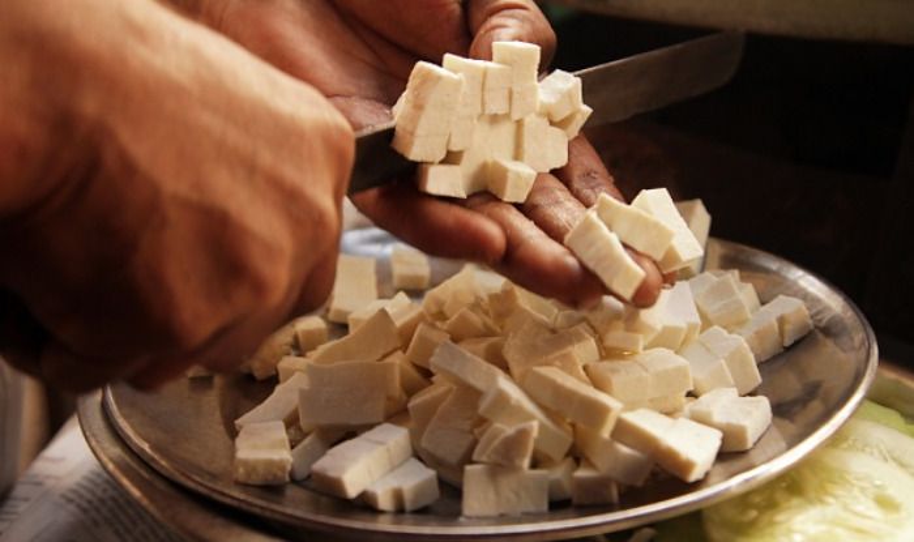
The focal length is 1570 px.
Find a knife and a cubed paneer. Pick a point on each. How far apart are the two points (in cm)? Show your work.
Knife: at (599, 94), depth ≈ 61.8 cm
Cubed paneer: at (361, 461), depth ≈ 52.6 cm
Difference in the image plane ≈ 16.0 cm
Depth difference = 61.8 - 52.6 = 9.2 cm
Total distance = sqrt(difference in the image plane^2 + depth difference^2) = sqrt(16.0^2 + 9.2^2) = 18.5 cm
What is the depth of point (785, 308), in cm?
61.3
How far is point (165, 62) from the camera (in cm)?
43.9
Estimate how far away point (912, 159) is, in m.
0.665
